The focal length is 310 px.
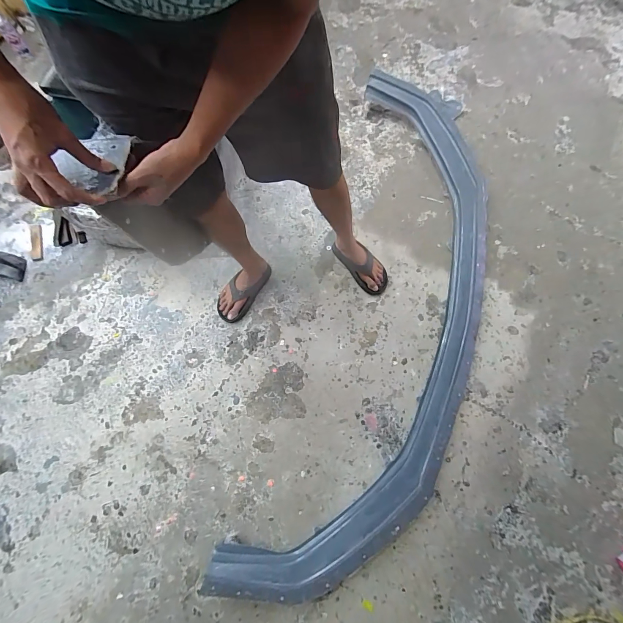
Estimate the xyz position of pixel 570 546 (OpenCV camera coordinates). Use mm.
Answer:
(780, 707, 934)

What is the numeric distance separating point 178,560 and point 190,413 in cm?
42.7

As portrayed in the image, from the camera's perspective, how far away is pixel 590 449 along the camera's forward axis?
1015mm

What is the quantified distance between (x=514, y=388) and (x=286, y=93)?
112.7 cm

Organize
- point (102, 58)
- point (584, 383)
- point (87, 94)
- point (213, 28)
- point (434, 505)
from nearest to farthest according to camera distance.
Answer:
point (213, 28)
point (102, 58)
point (87, 94)
point (434, 505)
point (584, 383)

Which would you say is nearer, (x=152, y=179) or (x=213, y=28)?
(x=213, y=28)

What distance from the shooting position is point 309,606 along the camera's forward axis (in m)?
0.918

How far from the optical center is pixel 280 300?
1.169 m

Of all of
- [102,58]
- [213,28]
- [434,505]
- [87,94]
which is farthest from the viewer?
[434,505]

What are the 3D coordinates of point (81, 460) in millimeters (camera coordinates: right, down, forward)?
(-762, 496, 1029)

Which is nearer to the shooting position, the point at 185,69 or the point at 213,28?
the point at 213,28

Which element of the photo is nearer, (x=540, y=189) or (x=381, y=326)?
(x=381, y=326)

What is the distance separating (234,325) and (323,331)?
12.73 inches

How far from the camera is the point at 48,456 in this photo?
103.1cm

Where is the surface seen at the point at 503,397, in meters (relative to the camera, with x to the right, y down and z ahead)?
(0.661, 0.298, 1.068)

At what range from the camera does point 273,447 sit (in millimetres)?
1021

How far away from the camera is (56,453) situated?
3.395 feet

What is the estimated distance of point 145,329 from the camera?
1139 mm

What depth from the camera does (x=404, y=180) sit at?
1.345 m

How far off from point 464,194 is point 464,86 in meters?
0.717

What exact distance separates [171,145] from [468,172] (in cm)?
124.8

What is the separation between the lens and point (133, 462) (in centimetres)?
102.4

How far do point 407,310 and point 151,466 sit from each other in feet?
3.397
